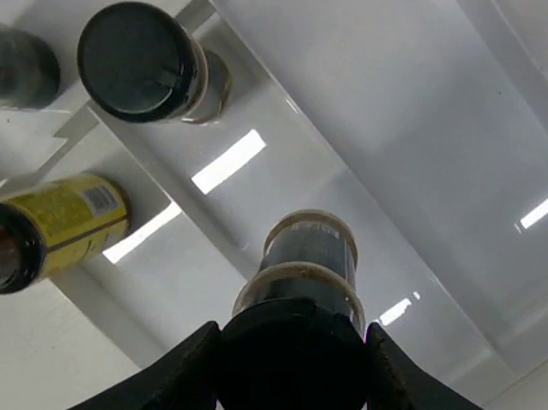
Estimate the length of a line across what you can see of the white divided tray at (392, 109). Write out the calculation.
Physical span ≈ 27.9 cm
Edge pixels: (92, 321), (509, 30)
Span in the image = √((509 - 92)² + (321 - 30)²) = 508 px
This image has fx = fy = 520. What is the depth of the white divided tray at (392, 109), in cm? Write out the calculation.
Distance from the camera = focal length × physical span / span in the image = 520 × 27.9 / 508 = 28.6 cm
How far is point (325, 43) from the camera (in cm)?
27.7
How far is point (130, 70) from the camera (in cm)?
18.1
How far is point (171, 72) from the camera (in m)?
0.18
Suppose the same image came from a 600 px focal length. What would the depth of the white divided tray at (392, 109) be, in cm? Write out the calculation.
Distance from the camera = focal length × physical span / span in the image = 600 × 27.9 / 508 = 33.0 cm
